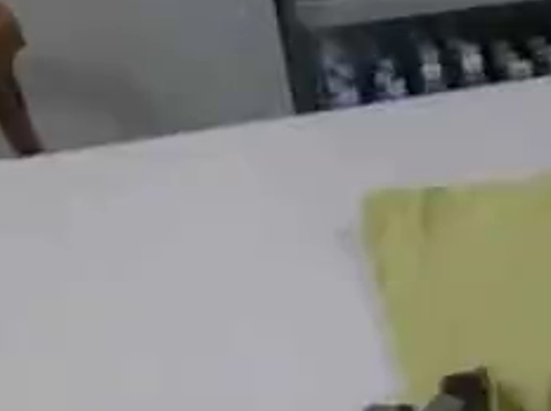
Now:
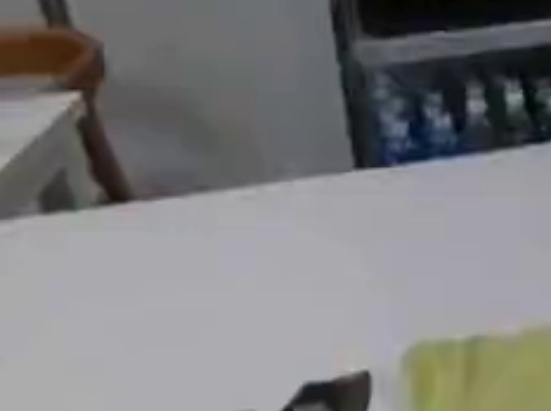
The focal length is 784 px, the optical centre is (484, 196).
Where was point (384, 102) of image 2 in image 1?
[331, 70]
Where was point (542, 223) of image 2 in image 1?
[504, 164]
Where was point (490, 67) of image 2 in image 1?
[445, 31]
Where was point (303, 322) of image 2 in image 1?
[197, 289]
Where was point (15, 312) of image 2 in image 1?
out of view
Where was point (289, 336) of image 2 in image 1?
[176, 307]
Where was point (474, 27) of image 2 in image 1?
out of view
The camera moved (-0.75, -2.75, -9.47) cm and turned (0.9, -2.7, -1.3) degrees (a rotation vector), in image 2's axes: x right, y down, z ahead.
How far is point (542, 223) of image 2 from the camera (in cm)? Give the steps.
Same point in image 1: (504, 164)
Lens distortion: small
With the camera's turn undone = (504, 164) rotated by (-0.9, 2.7, 1.3) degrees = (542, 177)
Parallax in y = 177 − 223 = -46 px
Pixels from centre = 177 − 196 = -19 px
Depth = (focal length × move down − pixels from centre × move ahead) / parallax = (784 × (-2.75) − (-19) × (-9.47)) / (-46) = (-2156 − 179.93) / (-46) = -2335.93 / (-46) = 50.8 cm
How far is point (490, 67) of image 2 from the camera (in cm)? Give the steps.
Same point in image 1: (445, 31)
Lens distortion: small
With the camera's turn undone = (445, 31) rotated by (-0.9, 2.7, 1.3) degrees = (486, 44)
Parallax in y = 44 − 67 = -23 px
Pixels from centre = 44 − 196 = -152 px
Depth = (focal length × move down − pixels from centre × move ahead) / parallax = (784 × (-2.75) − (-152) × (-9.47)) / (-23) = (-2156 − 1439.44) / (-23) = -3595.44 / (-23) = 156.3 cm
